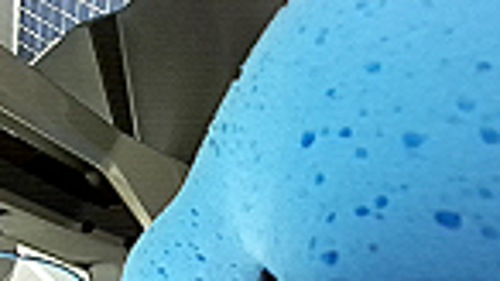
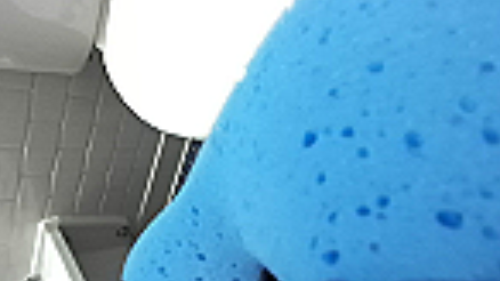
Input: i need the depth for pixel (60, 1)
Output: I'd estimate 21.1 inches.
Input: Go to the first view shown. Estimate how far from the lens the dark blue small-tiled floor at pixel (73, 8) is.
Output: The camera is 30.6 inches from the dark blue small-tiled floor at pixel (73, 8).
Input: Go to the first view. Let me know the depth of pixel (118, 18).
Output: I'd estimate 16.5 inches.
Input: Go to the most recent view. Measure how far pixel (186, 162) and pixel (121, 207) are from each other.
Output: Somewhere around 11.1 inches.
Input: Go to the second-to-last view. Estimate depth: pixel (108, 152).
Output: Close to 8.1 inches.
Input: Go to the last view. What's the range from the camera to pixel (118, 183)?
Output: It's about 39.4 inches away.
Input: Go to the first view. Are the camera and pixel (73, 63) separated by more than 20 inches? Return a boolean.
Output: False
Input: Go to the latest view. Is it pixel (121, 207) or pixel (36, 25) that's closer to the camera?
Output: The closer one is pixel (36, 25).
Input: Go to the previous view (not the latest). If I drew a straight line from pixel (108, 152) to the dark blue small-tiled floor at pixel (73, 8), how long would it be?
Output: Around 30.1 inches, point to point.
